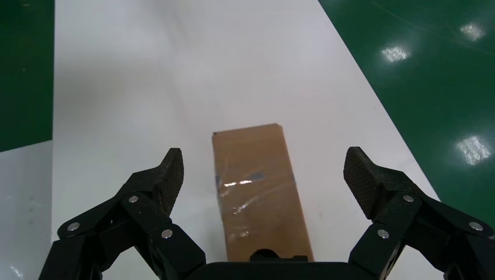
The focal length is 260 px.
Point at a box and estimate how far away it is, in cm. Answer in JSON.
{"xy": [259, 187], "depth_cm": 16.6}
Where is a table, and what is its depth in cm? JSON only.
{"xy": [146, 76], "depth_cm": 50.3}
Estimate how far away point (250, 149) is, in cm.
17.6
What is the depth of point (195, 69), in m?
0.510
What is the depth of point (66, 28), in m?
0.555
